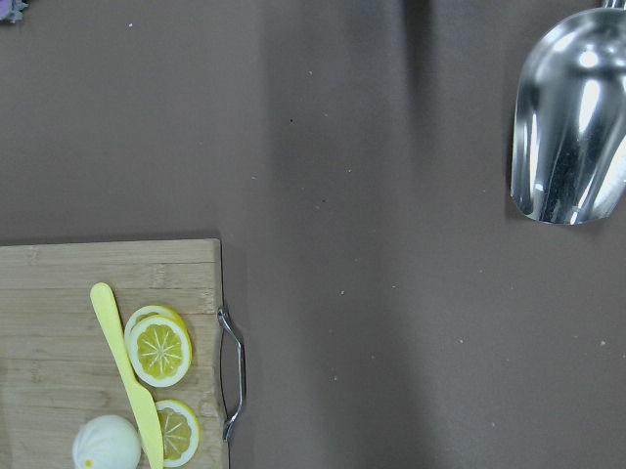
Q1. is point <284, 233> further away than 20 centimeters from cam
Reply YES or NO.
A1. YES

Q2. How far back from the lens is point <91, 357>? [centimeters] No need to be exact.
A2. Approximately 42 centimeters.

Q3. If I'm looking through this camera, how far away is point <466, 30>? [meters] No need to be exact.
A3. 0.36 meters from the camera.

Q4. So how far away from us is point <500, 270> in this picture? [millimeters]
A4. Close to 357 millimeters.

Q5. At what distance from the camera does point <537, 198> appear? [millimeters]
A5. It's about 337 millimeters away.

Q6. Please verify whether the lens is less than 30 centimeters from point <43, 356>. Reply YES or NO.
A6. NO

